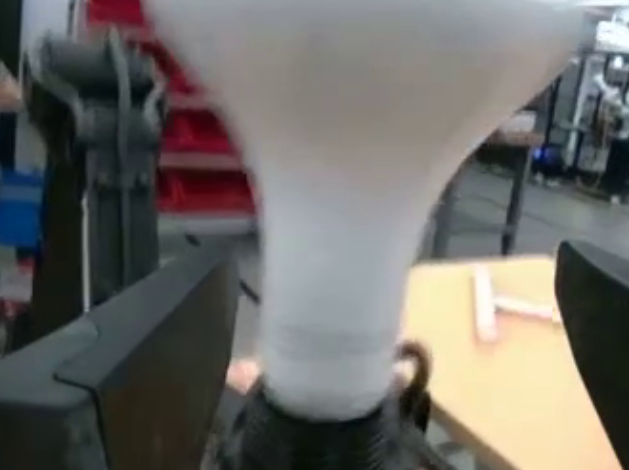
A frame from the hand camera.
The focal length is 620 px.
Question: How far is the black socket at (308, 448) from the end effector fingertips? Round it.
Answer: 5 cm.

